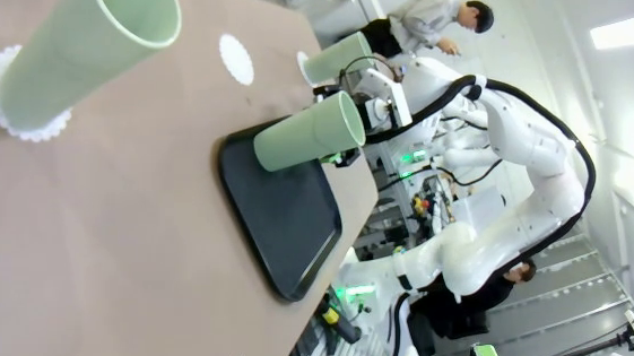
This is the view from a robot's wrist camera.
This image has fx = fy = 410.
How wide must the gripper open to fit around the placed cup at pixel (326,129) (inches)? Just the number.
2.8

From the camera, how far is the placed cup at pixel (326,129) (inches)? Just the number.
22.4

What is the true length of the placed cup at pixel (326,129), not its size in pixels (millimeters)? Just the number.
170

